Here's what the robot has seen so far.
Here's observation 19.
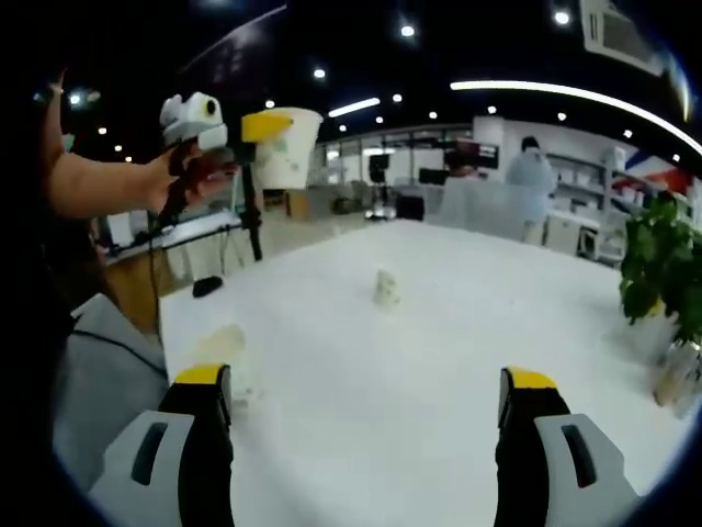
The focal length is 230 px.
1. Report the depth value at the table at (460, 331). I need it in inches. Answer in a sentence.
The table at (460, 331) appears at a camera distance of 14.6 inches.
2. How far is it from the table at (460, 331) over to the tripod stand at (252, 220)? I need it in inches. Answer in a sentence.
Measured in 3D, the distance from the table at (460, 331) to the tripod stand at (252, 220) is 30.7 inches.
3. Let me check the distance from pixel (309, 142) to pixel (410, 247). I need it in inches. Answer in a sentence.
The direct distance between pixel (309, 142) and pixel (410, 247) works out to 25.5 inches.
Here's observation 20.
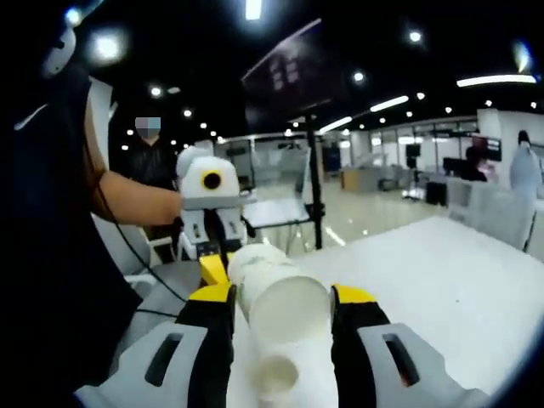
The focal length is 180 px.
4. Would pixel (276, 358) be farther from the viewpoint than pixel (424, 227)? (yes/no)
no
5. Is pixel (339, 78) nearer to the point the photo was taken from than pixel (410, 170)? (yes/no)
yes
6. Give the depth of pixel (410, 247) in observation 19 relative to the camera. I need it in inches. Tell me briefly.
Pixel (410, 247) in observation 19 is at a depth of 32.1 inches.
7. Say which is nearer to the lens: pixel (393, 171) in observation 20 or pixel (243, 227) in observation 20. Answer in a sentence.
Of pixel (393, 171) in observation 20 and pixel (243, 227) in observation 20, nearest the camera position is pixel (243, 227) in observation 20.
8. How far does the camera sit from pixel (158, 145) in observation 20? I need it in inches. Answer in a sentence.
The z-distance from the camera to pixel (158, 145) in observation 20 is 43.5 inches.
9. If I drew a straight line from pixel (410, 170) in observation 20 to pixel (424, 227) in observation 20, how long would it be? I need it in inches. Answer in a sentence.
In the real scene, pixel (410, 170) in observation 20 and pixel (424, 227) in observation 20 are separated by 194.3 inches, point to point.
